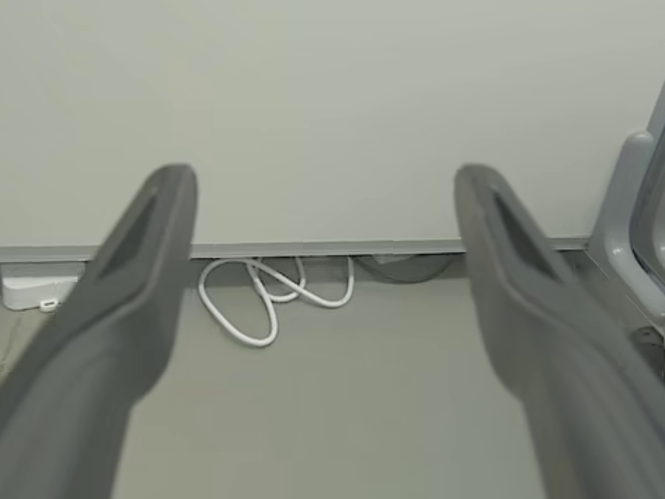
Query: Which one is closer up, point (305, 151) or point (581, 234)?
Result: point (305, 151)
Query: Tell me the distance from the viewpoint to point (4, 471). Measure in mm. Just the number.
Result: 67
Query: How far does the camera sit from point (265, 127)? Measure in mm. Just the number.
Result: 744
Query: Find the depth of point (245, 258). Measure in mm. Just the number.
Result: 913
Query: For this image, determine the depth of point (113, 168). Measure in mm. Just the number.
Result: 741
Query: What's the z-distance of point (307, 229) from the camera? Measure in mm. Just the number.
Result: 837
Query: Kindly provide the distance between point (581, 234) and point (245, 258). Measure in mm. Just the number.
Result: 453
